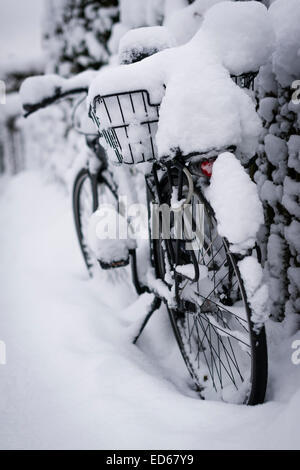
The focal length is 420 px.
Depth estimate for the surface at (132, 45), please.
(A) 32 centimetres (B) 79 centimetres (C) 50 centimetres (D) 124 centimetres
=> D
What distance is the bicycle rear wheel near (213, 315) from the camera at?
(A) 65 centimetres (B) 129 centimetres
=> B
Give me the range from the camera to the surface at (253, 13).
(A) 104 centimetres (B) 55 centimetres
=> A
What is the direct line distance between the surface at (253, 13) and the bicycle rear wheel near (213, 315)?
(A) 139 centimetres (B) 51 centimetres (C) 31 centimetres (D) 84 centimetres
=> D
